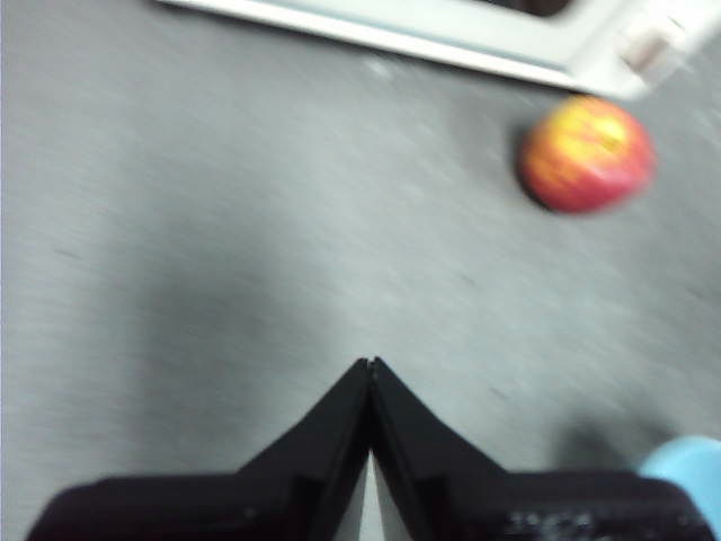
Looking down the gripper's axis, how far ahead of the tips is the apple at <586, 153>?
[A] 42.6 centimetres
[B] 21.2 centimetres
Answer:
B
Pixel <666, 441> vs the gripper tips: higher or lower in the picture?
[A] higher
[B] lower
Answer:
B
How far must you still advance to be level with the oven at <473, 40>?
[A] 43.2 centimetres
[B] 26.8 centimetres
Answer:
B
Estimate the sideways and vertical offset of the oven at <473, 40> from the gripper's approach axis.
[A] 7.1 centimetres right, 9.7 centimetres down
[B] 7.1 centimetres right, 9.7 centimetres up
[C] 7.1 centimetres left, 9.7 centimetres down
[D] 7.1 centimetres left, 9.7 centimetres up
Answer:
B
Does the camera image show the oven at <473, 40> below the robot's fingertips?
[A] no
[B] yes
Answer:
A
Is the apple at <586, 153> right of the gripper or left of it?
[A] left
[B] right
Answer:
B
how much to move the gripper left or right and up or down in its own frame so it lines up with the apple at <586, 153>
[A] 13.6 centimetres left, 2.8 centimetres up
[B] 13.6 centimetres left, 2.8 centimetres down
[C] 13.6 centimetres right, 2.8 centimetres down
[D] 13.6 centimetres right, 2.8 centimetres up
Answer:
D
